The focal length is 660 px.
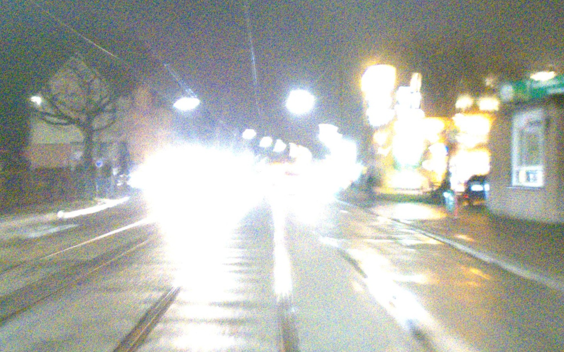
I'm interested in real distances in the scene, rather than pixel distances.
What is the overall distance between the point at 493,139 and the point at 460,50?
1402cm

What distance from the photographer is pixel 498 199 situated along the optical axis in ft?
74.8

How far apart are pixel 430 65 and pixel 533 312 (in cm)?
2775

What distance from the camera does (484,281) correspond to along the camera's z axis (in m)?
9.92

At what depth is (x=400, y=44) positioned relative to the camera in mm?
36388

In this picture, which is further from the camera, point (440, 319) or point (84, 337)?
point (440, 319)

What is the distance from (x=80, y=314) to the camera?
7353mm

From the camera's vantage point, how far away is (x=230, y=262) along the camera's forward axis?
11.3 meters

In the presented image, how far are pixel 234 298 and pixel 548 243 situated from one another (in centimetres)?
827

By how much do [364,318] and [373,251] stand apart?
627 centimetres

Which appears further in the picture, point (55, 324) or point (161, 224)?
point (161, 224)

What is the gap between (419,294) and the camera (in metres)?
8.77

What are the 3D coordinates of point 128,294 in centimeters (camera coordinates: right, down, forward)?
(-196, 145, 844)

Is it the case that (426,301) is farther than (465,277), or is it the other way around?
(465,277)

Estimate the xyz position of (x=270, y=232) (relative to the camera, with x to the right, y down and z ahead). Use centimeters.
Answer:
(-33, 149, 1801)

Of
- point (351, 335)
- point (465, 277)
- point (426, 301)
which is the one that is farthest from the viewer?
point (465, 277)

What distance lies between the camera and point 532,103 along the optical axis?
20.8 metres

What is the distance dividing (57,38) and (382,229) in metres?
21.6

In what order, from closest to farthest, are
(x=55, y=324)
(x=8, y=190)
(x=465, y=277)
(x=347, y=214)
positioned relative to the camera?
(x=55, y=324), (x=465, y=277), (x=8, y=190), (x=347, y=214)

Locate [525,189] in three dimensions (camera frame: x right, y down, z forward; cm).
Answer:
(764, 40, 2051)

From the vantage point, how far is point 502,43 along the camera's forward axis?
34.4 m

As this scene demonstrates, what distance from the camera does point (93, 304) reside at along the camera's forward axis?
786 centimetres

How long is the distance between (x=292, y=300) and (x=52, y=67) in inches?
1011
